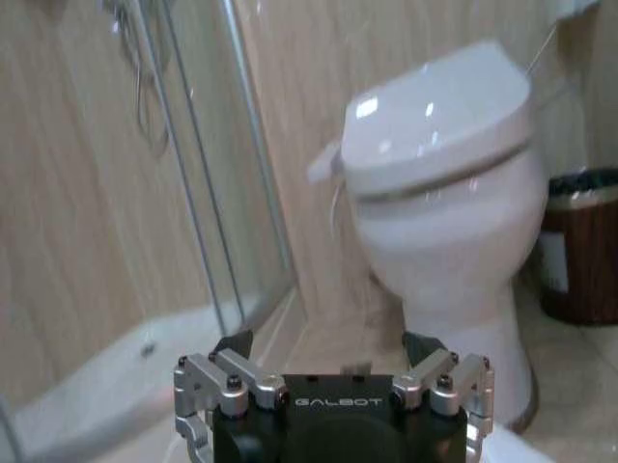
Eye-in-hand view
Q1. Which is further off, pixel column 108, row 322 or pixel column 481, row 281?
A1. pixel column 108, row 322

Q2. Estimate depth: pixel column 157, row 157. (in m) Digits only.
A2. 1.43

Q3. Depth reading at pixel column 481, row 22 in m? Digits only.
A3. 1.03

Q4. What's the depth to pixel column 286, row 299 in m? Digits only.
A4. 1.26

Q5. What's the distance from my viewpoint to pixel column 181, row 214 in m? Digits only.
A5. 1.44

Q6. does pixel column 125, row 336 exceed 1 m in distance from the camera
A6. yes

